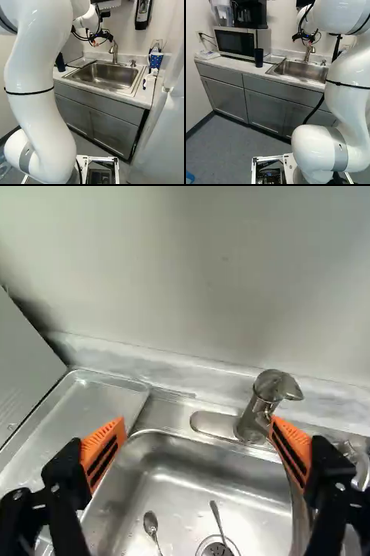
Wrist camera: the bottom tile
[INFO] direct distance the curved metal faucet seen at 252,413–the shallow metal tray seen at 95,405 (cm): 37
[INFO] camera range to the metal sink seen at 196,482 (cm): 51
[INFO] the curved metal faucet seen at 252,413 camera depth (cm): 31
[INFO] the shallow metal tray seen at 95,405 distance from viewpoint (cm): 47
